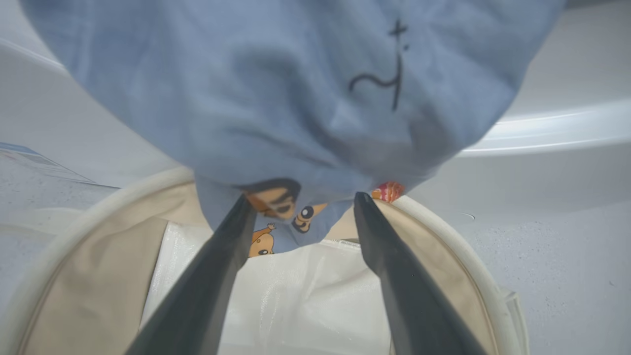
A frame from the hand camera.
1. Distance of the point at column 179, row 246 from the lens?
(A) 7.5 cm
(B) 4.2 cm
(C) 13.6 cm
(D) 24.6 cm
(D) 24.6 cm
2. The point at column 179, row 235 — depth?
(A) 49.4 cm
(B) 24.6 cm
(C) 199.1 cm
(D) 99.2 cm
(B) 24.6 cm
3. What's the depth of the point at column 304, row 342 in this frame?
(A) 14.8 cm
(B) 8.5 cm
(C) 25.8 cm
(C) 25.8 cm
4. What depth does the camera see the point at column 309, row 337 at?
(A) 25.7 cm
(B) 49.7 cm
(A) 25.7 cm
5. What's the straight distance from the point at column 179, row 235 over to the point at column 179, row 246?
1.2 cm
6. how far away is the point at column 272, row 333 from the camera in this shot
(A) 16.4 cm
(B) 26.1 cm
(B) 26.1 cm
